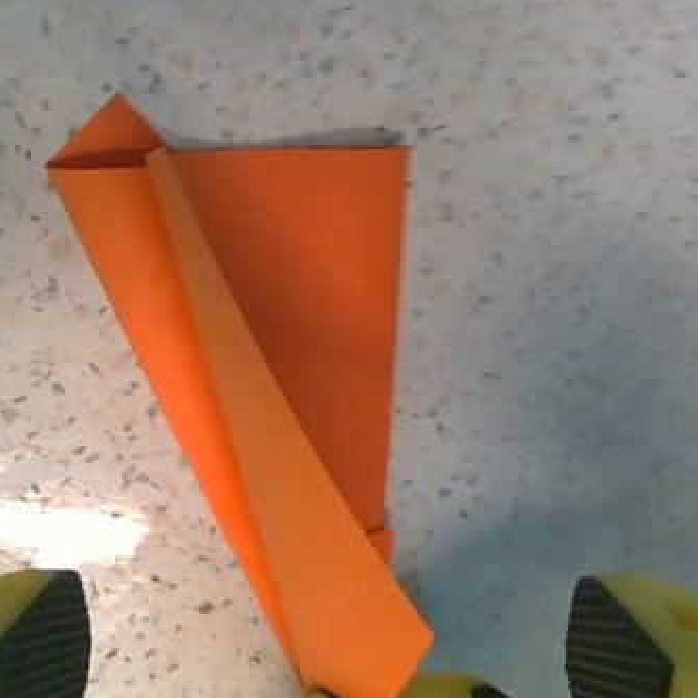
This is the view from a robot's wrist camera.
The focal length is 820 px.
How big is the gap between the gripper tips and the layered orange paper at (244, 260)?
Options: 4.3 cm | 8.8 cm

8.8 cm

